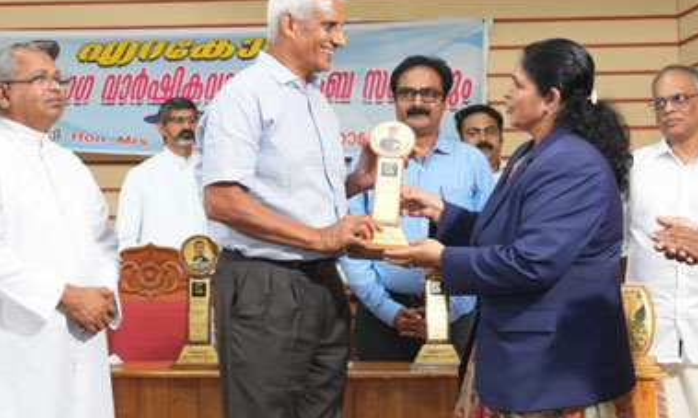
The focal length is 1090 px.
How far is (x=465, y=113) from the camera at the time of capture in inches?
223

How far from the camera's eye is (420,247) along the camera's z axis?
2896mm

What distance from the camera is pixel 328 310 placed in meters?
2.98

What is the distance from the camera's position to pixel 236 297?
2887mm

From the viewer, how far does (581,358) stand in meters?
2.75

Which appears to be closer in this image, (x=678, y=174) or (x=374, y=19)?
(x=678, y=174)

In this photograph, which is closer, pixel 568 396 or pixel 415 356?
pixel 568 396

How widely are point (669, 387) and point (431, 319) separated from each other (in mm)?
1527

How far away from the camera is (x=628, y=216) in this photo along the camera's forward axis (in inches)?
179

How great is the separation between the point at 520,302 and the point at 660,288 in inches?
72.3

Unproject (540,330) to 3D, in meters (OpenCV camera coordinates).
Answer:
(0.48, 0.31, 2.76)

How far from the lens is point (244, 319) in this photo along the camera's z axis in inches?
113

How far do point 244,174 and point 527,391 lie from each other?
921 millimetres

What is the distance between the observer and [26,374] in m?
2.94

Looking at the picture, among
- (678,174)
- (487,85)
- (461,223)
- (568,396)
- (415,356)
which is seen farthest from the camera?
(487,85)

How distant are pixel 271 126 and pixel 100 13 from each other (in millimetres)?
5143

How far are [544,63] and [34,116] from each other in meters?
1.43

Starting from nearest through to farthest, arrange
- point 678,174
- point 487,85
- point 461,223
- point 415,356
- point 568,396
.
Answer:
point 568,396, point 461,223, point 415,356, point 678,174, point 487,85

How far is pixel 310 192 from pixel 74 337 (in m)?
0.78

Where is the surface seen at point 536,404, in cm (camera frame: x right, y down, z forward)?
(46, 48, 271)

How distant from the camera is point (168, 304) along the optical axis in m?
3.94

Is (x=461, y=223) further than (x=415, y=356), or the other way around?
(x=415, y=356)

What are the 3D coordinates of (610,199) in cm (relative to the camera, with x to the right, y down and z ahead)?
(66, -2, 281)
